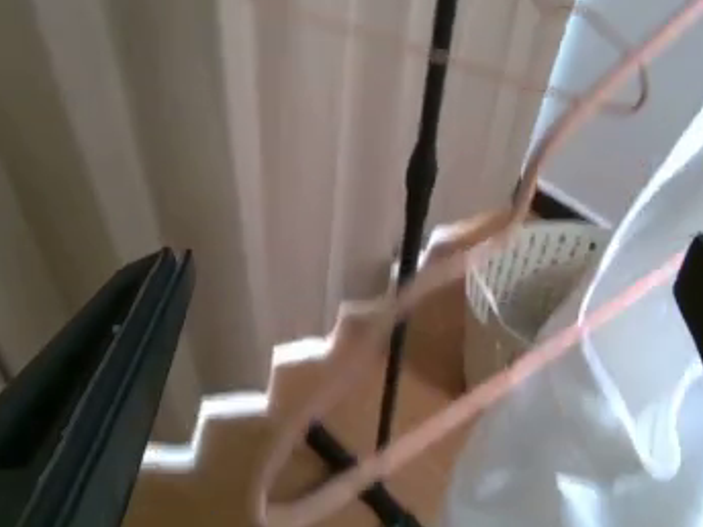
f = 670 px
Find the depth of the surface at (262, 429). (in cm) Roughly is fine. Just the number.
144
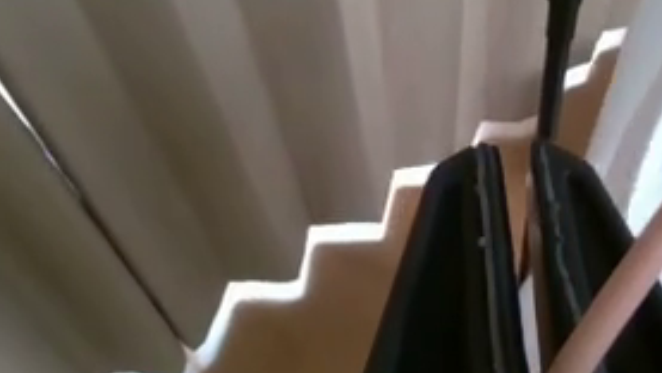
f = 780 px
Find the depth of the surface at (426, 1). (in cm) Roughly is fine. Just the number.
109
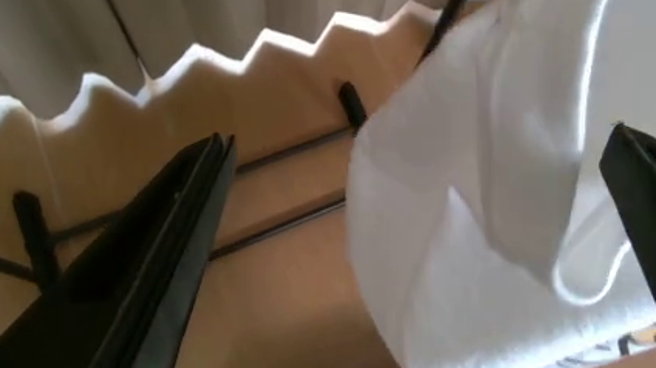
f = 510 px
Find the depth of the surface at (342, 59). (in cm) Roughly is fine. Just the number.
133
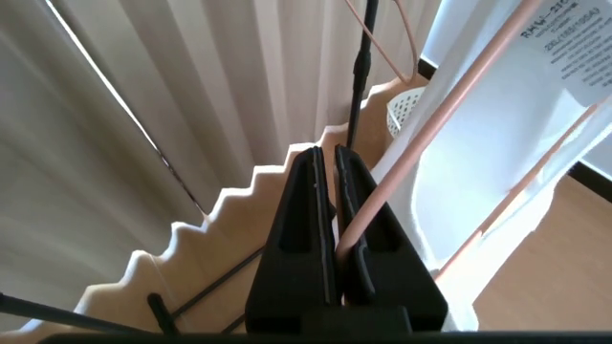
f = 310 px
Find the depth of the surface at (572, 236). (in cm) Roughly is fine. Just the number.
122
